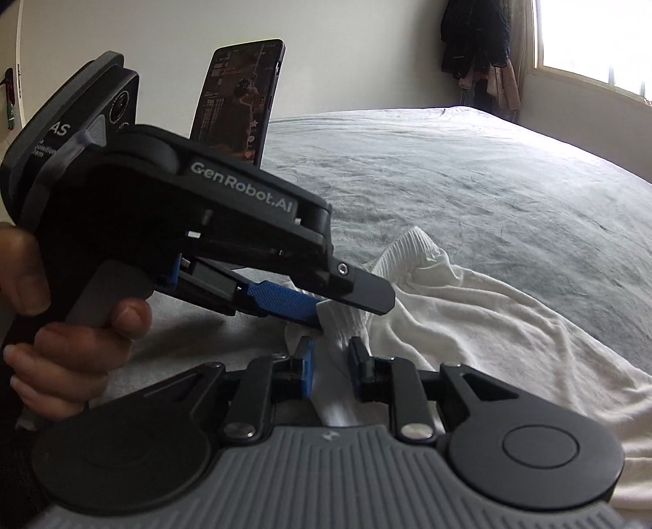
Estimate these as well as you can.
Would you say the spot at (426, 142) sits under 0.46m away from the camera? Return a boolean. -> false
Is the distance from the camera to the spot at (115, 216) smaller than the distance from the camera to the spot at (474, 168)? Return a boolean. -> true
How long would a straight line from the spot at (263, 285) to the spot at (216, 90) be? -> The Euclidean distance from the spot at (263, 285) to the spot at (216, 90) measures 0.194m.
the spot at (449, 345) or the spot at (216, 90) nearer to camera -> When the spot at (449, 345) and the spot at (216, 90) are compared by distance to the camera, the closer is the spot at (449, 345).
